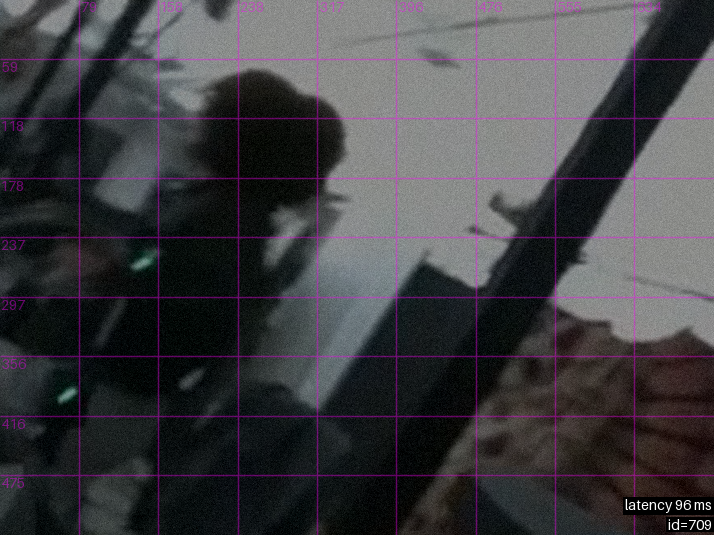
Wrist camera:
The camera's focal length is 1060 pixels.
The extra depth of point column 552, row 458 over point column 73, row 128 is 128.2cm.
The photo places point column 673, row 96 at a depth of 70.3cm.
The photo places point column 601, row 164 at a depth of 69.4cm.
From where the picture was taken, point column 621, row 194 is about 70.1cm away.
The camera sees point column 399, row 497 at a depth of 67.6cm.
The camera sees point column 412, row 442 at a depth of 67.5cm.
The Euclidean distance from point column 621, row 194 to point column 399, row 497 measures 23.4cm.
